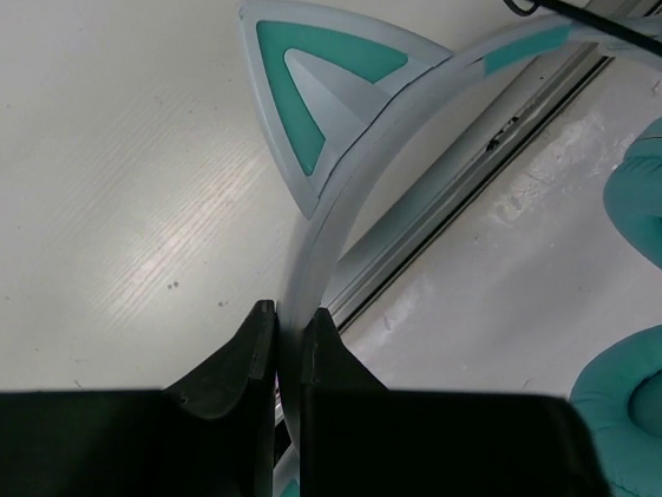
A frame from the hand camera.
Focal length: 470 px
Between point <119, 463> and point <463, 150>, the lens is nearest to point <119, 463>.
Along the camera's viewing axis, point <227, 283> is 37 cm out.
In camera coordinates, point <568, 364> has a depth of 40 cm.
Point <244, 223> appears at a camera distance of 36 cm.
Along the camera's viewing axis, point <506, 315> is 38 cm out.
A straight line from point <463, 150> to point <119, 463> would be 37 cm long.
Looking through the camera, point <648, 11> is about 36 cm away.
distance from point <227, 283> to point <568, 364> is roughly 29 cm
